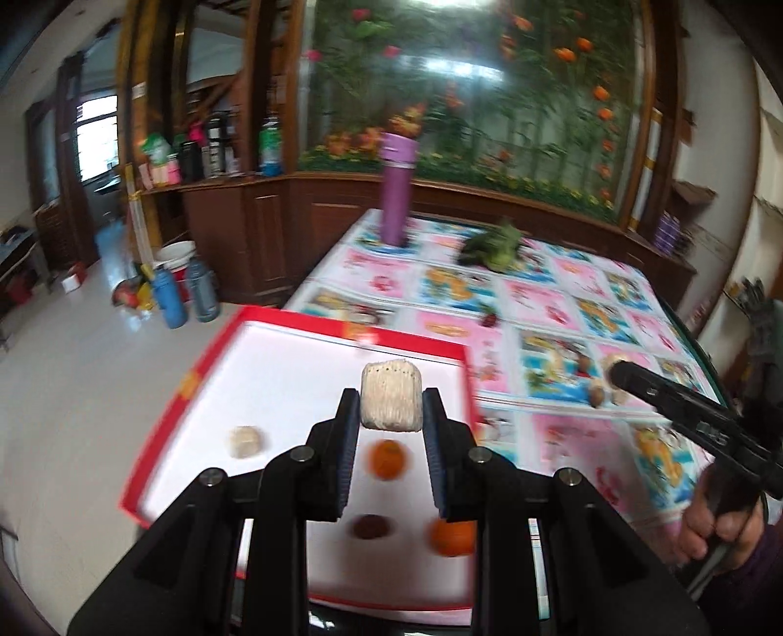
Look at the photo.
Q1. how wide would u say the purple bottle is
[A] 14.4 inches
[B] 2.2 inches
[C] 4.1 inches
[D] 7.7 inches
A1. B

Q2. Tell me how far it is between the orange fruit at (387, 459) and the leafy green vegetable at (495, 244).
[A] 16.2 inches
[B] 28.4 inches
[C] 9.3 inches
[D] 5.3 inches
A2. A

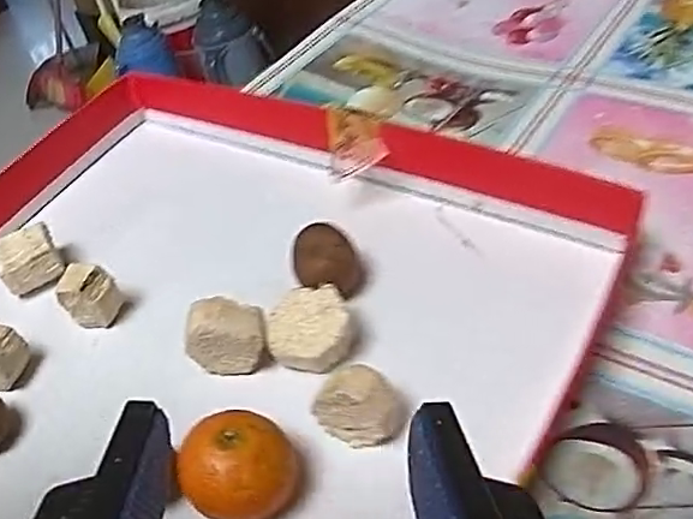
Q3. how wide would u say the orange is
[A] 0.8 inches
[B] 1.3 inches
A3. B

